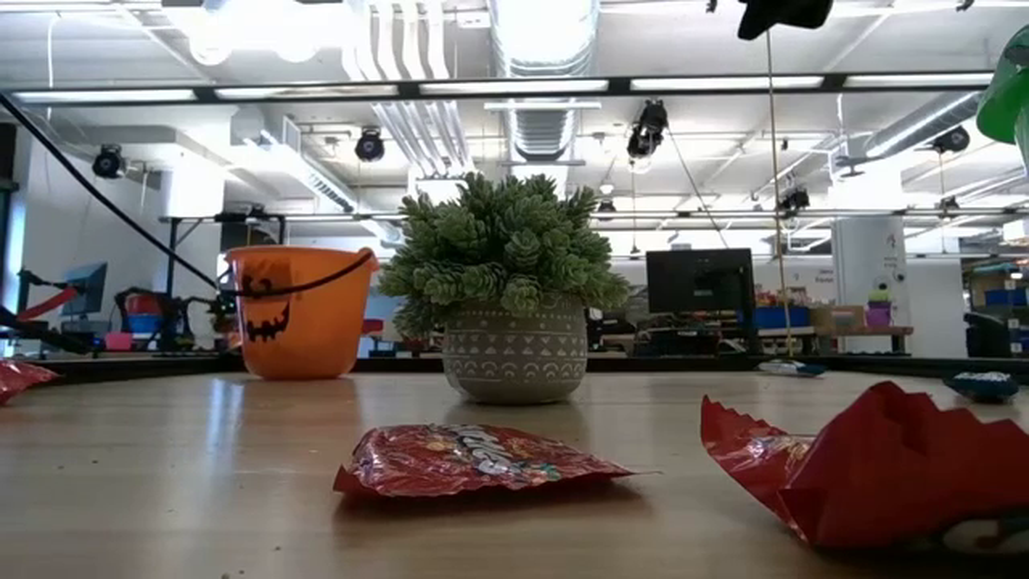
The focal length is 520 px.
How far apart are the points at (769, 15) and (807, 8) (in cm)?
10.3
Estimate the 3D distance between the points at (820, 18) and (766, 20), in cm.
8.7
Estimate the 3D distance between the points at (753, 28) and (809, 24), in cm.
10.2
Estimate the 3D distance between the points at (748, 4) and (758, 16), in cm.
1.4
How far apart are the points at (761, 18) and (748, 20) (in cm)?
0.8
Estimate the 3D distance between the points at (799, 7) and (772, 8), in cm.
9.6
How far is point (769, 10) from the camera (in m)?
0.36
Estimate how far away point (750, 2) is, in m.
0.37
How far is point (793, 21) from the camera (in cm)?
42.6
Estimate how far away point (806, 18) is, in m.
0.42
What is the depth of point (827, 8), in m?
0.40
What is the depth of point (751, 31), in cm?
35.8
